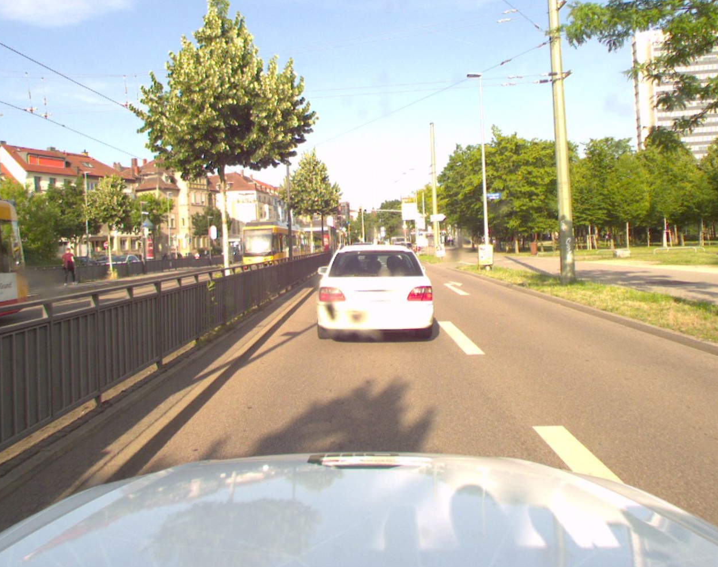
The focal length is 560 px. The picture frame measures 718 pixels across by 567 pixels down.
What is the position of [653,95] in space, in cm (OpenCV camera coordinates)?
(494, -314, 934)

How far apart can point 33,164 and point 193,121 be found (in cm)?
7566

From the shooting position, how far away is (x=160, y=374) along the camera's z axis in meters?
5.90

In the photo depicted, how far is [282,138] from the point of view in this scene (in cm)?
1081

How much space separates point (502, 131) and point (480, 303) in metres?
34.2

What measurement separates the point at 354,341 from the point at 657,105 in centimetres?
648

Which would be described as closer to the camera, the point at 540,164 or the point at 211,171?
the point at 211,171

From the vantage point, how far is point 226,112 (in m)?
10.6

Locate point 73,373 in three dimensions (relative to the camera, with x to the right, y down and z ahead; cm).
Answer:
(-219, 67, 427)

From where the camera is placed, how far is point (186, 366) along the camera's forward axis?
642cm

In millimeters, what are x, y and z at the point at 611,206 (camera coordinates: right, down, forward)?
(20071, -6118, 44775)

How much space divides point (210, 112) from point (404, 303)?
5237 millimetres

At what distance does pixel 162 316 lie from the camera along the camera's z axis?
6.20m

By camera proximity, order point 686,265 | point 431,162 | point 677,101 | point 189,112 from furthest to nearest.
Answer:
point 431,162 > point 686,265 > point 189,112 > point 677,101

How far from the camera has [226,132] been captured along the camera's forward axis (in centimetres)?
1076

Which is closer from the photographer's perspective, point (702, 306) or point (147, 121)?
point (702, 306)

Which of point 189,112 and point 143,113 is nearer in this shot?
point 189,112

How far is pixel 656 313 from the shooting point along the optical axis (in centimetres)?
997

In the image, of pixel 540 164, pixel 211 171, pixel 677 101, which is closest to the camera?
pixel 677 101

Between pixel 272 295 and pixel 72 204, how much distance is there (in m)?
62.6

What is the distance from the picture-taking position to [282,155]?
1140cm

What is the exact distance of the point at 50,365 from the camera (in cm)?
397

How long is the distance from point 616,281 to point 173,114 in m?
12.9
